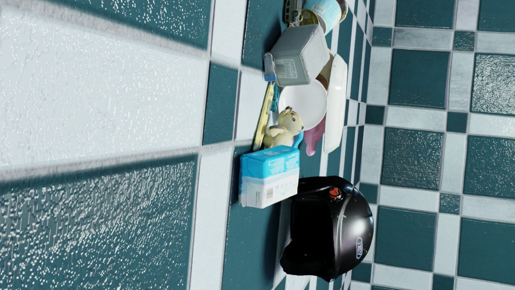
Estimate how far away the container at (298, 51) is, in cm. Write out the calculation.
Endpoints: (298, 26), (298, 85)
Real span ≈ 12.1 cm
Span in pixels = 85 - 26 = 59 px
Focal length ≈ 490 px
Distance from the camera = focal length × real span / span in pixels = 490 × 12.1 / 59 = 100.5 cm
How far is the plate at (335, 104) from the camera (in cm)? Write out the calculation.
Endpoints: (340, 55), (331, 152)
Real span ≈ 24.8 cm
Span in pixels = √((340 - 331)² + (152 - 55)²) = 97 px
Distance from the camera = focal length × real span / span in pixels = 490 × 24.8 / 97 = 125.3 cm
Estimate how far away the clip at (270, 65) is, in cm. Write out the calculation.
Endpoints: (269, 52), (270, 82)
Real span ≈ 5.8 cm
Span in pixels = √((270 - 269)² + (82 - 52)²) = 30 px
Distance from the camera = focal length × real span / span in pixels = 490 × 5.8 / 30 = 94.7 cm
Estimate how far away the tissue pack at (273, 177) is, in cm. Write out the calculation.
Endpoints: (265, 148), (265, 207)
Real span ≈ 10.7 cm
Span in pixels = 207 - 148 = 59 px
Distance from the camera = focal length × real span / span in pixels = 490 × 10.7 / 59 = 88.9 cm
